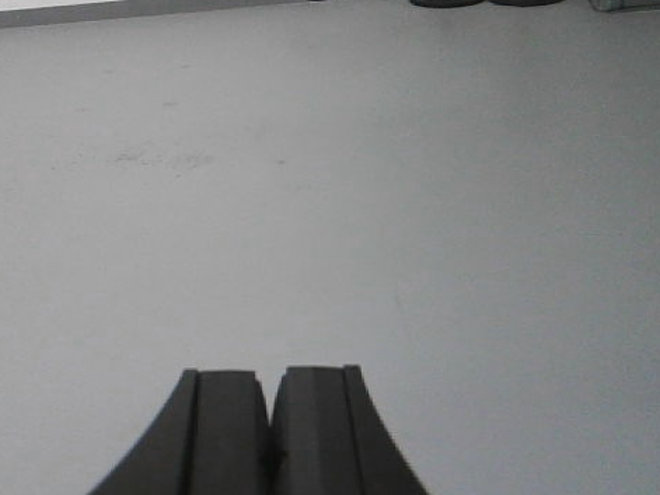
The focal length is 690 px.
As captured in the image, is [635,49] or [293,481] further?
[635,49]

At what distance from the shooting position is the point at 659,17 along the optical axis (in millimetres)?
3171

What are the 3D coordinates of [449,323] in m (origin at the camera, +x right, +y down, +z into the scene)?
(0.249, 0.160, 1.494)

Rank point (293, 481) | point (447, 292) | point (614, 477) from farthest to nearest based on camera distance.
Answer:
point (447, 292)
point (614, 477)
point (293, 481)

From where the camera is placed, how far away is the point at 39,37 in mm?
3603

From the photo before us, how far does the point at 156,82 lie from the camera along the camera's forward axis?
290.5cm

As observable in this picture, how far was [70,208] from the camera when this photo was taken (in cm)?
202.2

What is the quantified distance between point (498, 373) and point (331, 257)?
20.60 inches

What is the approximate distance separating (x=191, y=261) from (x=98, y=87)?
1513 millimetres

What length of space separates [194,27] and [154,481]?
370.7 centimetres

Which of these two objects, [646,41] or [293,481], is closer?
[293,481]

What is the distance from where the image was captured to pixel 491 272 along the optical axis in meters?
1.640

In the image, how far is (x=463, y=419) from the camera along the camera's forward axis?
127.2 cm

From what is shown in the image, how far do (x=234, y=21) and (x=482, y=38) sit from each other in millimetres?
1297

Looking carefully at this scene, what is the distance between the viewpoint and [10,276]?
1.723 meters

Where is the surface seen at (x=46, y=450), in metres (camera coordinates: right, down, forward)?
(-0.511, 0.368, 1.225)

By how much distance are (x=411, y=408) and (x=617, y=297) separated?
1.805 ft

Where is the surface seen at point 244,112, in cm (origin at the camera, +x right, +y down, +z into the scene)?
(-31.9, -50.2, 256.4)

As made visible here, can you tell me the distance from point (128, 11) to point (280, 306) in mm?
2815

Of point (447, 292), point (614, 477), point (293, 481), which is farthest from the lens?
point (447, 292)

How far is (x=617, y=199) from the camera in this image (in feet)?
6.177

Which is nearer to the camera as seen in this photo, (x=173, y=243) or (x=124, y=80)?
(x=173, y=243)

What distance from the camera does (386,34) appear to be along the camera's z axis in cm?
323.7
